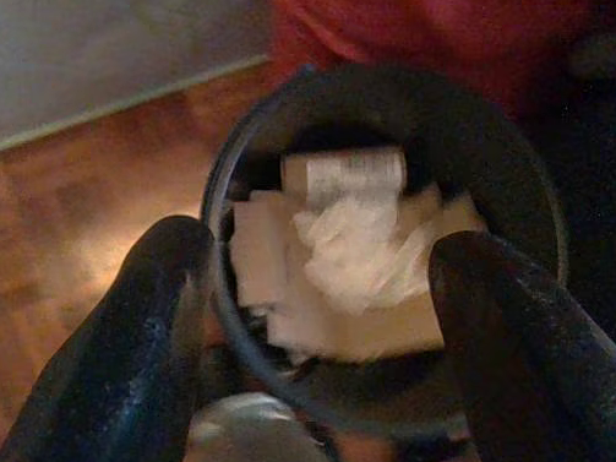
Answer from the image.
> What distance separates the point at (511, 266) from the camera (inches)? Tell me briefly.
About 3.2 in from the camera.
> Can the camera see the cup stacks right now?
no
